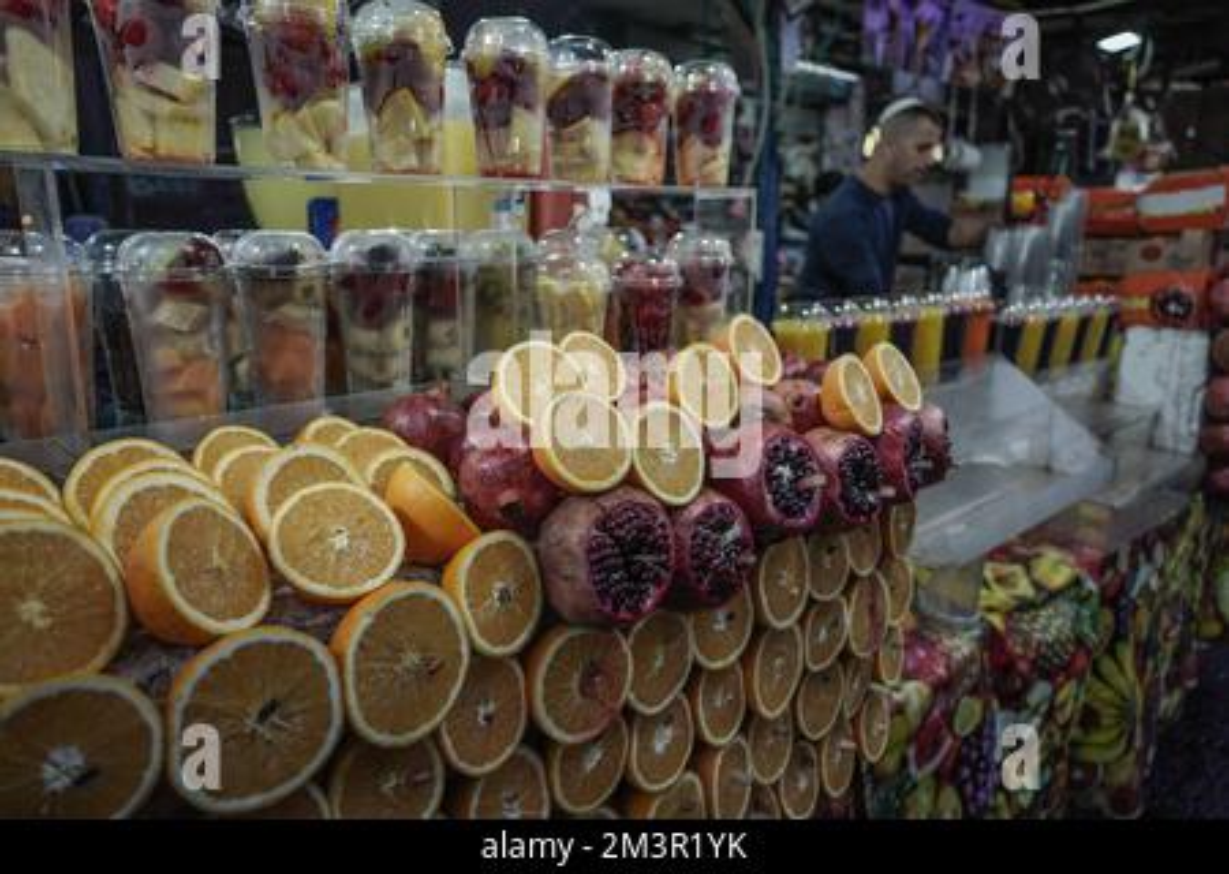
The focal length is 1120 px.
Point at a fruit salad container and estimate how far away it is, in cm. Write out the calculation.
Pixel: (176, 320)
Edge pixels: (165, 233), (189, 416)
Size in pixels = √((189 − 165)² + (416 − 233)²) = 185 px
Actual size ≈ 15.5 cm
Distance from the camera = focal length × actual size / size in pixels = 1120 × 15.5 / 185 = 93.8 cm
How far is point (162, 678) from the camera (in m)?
0.721
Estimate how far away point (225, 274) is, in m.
0.961
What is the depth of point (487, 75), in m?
1.082
